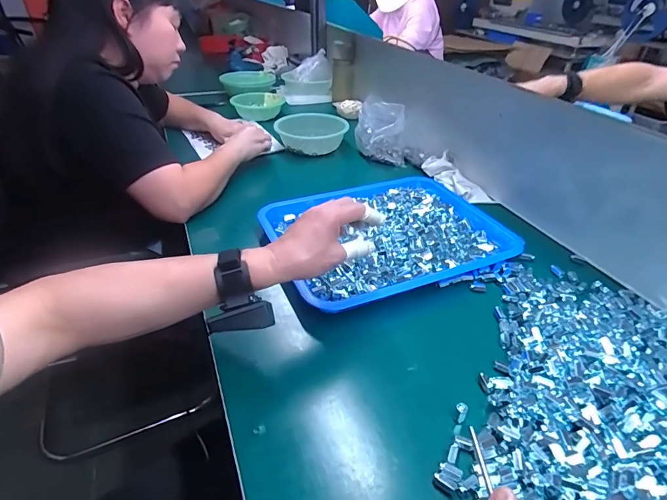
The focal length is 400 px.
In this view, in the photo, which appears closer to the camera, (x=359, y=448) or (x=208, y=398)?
(x=359, y=448)

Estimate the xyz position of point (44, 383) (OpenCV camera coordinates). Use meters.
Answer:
(-0.819, 0.378, 1.128)

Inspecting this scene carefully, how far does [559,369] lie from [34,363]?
1.757ft

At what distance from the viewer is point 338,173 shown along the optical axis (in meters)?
1.003

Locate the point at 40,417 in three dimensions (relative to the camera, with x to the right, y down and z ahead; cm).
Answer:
(-81.8, 46.7, 111.1)

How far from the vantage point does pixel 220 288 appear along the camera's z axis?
431 mm

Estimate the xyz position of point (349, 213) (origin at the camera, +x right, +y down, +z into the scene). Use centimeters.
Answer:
(1.9, -4.4, 47.1)

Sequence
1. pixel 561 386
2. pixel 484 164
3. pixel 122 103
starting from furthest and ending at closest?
pixel 484 164, pixel 122 103, pixel 561 386

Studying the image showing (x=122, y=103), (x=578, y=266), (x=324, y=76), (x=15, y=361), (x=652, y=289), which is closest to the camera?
(x=15, y=361)

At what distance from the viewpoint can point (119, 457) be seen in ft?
3.711

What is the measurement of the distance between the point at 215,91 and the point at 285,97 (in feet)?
0.878

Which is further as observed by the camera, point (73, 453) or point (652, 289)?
point (73, 453)

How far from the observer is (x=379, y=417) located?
0.436 meters

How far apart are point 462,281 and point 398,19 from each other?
1.948m

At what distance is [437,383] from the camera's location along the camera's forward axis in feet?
1.556

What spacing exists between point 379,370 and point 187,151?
0.925 m

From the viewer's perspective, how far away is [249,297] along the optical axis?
0.445 metres

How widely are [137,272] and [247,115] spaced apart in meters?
0.904

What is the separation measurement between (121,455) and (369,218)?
1.105 m

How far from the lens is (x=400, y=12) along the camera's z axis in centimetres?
204.1

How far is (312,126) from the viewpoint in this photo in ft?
3.511

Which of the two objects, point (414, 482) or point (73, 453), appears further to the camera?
point (73, 453)

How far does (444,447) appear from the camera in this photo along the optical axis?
1.335 ft
